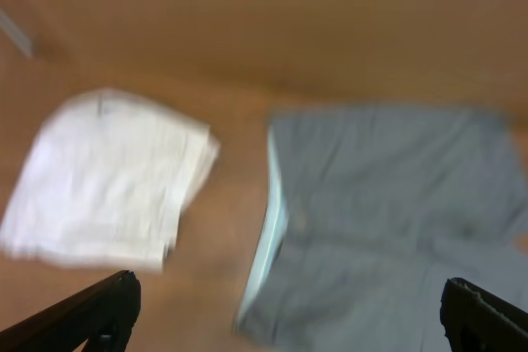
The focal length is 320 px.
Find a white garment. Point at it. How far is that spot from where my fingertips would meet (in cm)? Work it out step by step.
Where the fingertips would meet: pixel (289, 289), depth ≈ 9.5 cm
White garment: pixel (122, 155), depth ≈ 51.2 cm
Forward = object depth - fingertip depth = 51.2 - 9.5 = 41.7 cm
Right of the fingertips ≈ -27.4 cm
Down from the fingertips ≈ -6.8 cm
Distance = √(forward² + right² + down²) = √(41.7² + (-27.4)² + (-6.8)²) = 50.4 cm
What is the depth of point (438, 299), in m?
0.535
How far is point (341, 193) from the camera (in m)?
0.585
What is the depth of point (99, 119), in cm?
51.4
